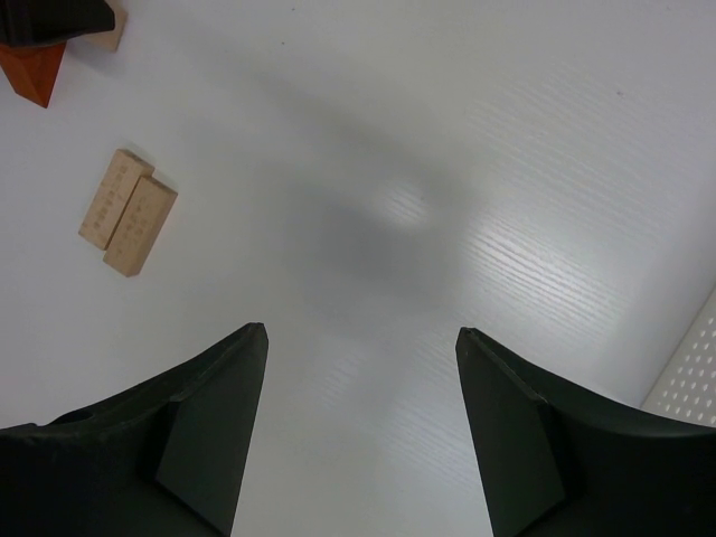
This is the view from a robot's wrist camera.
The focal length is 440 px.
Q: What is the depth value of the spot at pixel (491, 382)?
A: 4.2 inches
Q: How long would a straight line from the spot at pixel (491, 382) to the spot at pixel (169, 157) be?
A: 12.0 inches
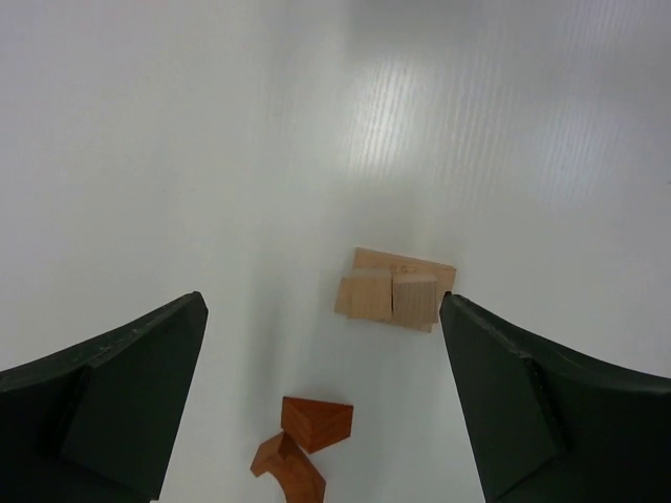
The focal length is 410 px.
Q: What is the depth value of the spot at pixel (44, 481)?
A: 2.8 inches
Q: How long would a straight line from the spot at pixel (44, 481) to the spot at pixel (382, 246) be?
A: 10.1 inches
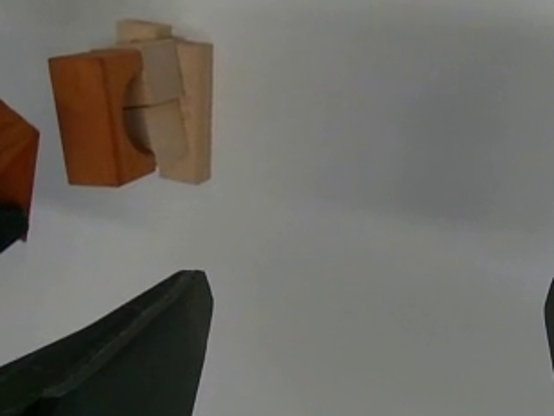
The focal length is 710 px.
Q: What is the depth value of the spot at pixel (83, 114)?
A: 13.2 inches
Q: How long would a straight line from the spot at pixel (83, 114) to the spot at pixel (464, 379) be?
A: 9.1 inches
